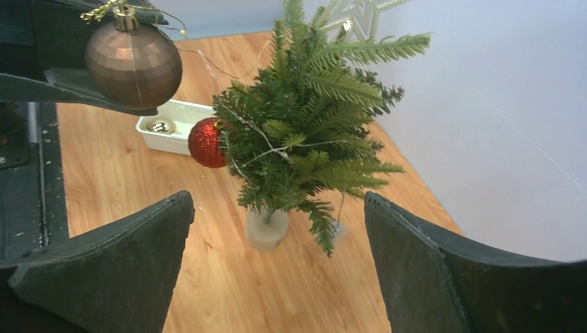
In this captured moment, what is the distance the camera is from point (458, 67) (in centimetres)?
55.4

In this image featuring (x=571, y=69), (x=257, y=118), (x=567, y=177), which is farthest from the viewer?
(x=567, y=177)

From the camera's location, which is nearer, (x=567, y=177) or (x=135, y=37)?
(x=135, y=37)

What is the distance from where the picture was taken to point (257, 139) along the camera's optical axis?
27.8 cm

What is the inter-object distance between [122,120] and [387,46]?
0.635 meters

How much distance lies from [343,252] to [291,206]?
32.7cm

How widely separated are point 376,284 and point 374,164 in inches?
13.63

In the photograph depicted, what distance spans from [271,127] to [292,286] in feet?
1.149

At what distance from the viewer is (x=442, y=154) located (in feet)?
2.075

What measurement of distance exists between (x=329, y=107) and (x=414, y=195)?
1.620ft

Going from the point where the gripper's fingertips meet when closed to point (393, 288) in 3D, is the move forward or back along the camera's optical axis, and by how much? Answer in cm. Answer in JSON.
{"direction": "back", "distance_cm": 4.0}

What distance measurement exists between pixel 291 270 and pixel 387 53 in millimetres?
440

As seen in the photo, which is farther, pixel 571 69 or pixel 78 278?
pixel 571 69

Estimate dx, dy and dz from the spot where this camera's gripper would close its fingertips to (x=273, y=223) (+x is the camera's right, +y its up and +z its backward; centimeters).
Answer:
(-2.4, -8.3, -36.2)

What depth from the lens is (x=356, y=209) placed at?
62.0cm

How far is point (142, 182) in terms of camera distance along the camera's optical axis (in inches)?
22.33

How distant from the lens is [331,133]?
0.273 m

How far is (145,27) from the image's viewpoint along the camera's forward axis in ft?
0.488

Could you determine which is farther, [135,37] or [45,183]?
[45,183]

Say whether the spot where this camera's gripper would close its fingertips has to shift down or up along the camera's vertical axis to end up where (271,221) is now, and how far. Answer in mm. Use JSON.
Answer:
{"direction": "down", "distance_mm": 79}

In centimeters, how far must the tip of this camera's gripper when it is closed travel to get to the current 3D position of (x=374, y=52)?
9.9

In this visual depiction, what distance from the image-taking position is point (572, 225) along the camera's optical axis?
45.8 centimetres

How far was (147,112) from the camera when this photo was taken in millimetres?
175

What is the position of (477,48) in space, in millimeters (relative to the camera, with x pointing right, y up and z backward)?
(328, 202, -514)

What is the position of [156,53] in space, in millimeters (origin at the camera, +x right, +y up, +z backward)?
(-68, 56, -149)

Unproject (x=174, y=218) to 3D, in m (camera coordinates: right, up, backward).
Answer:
(-0.049, -0.023, -0.124)

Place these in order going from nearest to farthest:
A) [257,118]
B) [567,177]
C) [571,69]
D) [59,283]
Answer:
[59,283] < [257,118] < [571,69] < [567,177]
